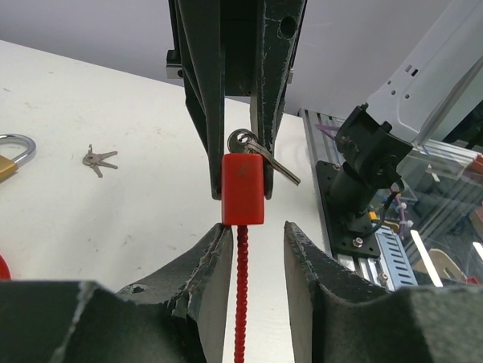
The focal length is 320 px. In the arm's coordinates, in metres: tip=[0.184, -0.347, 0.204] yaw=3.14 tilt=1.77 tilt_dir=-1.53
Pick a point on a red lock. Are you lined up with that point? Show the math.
Red lock: at (242, 168)
Where the gripper would land if it went straight down: (257, 229)
Gap right in the image ~ -0.014 m
Gap up in the image ~ 0.005 m
Image right, in the arm's axes = (cos(yaw), sin(yaw)) = (cos(3.14), sin(3.14)) = (-1.000, 0.002)
Image up, in the arm's axes = (-sin(yaw), cos(yaw)) = (-0.002, -1.000)
Move = gap right * image right + gap up * image up = -0.014 * (-1.000, 0.002) + 0.005 * (-0.002, -1.000) = (0.014, -0.005) m
Goal = tip + move = (0.184, -0.347) + (0.014, -0.005) = (0.198, -0.352) m
Distance to move = sqrt(0.014**2 + (-0.005)**2) = 0.015 m
Lined up (within 0.02 m)? 0.015 < 0.02, so yes
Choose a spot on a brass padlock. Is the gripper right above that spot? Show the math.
Brass padlock: at (10, 167)
Where the gripper would land if it went straight down: (257, 229)
Gap right in the image ~ -0.254 m
Gap up in the image ~ 0.186 m
Image right, in the arm's axes = (cos(yaw), sin(yaw)) = (cos(3.14), sin(3.14)) = (-1.000, 0.002)
Image up, in the arm's axes = (-sin(yaw), cos(yaw)) = (-0.002, -1.000)
Move = gap right * image right + gap up * image up = -0.254 * (-1.000, 0.002) + 0.186 * (-0.002, -1.000) = (0.254, -0.187) m
Goal = tip + move = (0.184, -0.347) + (0.254, -0.187) = (0.438, -0.534) m
Distance to move = sqrt(0.254**2 + (-0.187)**2) = 0.315 m
Lined up (within 0.02 m)? 0.315 >= 0.02, so no
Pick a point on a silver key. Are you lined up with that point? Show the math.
Silver key: at (242, 139)
Where the gripper would land if it went straight down: (257, 229)
Gap right in the image ~ -0.015 m
Gap up in the image ~ 0.025 m
Image right, in the arm's axes = (cos(yaw), sin(yaw)) = (cos(3.14), sin(3.14)) = (-1.000, 0.002)
Image up, in the arm's axes = (-sin(yaw), cos(yaw)) = (-0.002, -1.000)
Move = gap right * image right + gap up * image up = -0.015 * (-1.000, 0.002) + 0.025 * (-0.002, -1.000) = (0.015, -0.025) m
Goal = tip + move = (0.184, -0.347) + (0.015, -0.025) = (0.199, -0.372) m
Distance to move = sqrt(0.015**2 + (-0.025)**2) = 0.029 m
Lined up (within 0.02 m)? 0.029 >= 0.02, so no
